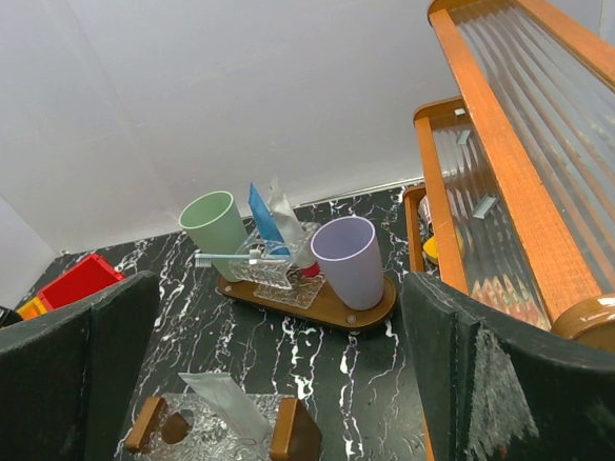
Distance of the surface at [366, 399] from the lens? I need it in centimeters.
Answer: I'd say 46.6 centimeters.
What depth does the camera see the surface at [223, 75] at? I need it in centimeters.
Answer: Roughly 71.3 centimeters from the viewpoint.
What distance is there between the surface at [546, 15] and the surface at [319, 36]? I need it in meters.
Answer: I'd say 0.357 meters.
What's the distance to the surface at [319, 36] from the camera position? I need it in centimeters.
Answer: Roughly 65.8 centimeters from the viewpoint.
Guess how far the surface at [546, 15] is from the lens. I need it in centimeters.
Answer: Somewhere near 38.4 centimeters.
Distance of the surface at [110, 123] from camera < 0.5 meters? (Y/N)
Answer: N.
